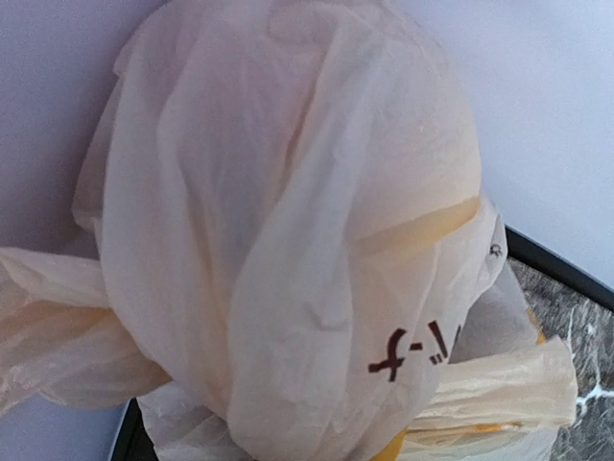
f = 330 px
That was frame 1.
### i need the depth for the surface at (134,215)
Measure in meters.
0.061 m.

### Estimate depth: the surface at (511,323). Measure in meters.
0.131 m.

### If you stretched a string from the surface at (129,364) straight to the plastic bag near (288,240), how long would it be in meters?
0.046 m.

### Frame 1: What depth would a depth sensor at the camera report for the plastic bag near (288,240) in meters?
0.061 m.

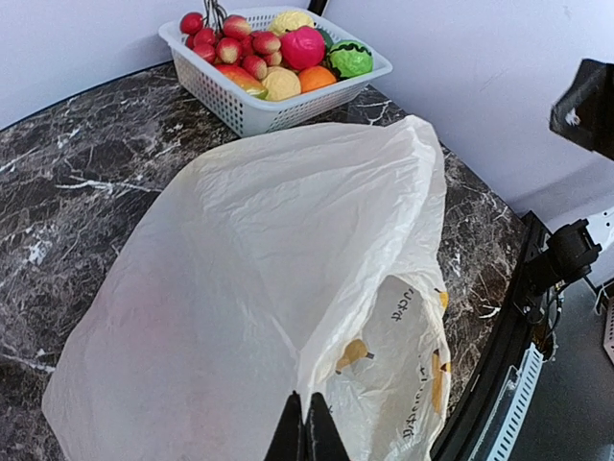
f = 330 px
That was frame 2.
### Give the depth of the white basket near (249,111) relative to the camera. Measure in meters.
0.386 m.

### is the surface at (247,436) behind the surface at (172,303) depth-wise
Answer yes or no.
No.

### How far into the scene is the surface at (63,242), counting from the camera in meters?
0.301 m.

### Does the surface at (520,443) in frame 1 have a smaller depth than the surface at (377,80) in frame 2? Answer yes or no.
Yes.

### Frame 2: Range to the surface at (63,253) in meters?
0.296 m.

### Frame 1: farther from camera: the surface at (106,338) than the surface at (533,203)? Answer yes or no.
No.

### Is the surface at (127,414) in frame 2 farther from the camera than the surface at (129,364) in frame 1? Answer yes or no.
Yes.

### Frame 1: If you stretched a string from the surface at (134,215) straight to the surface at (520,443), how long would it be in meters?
0.176 m.

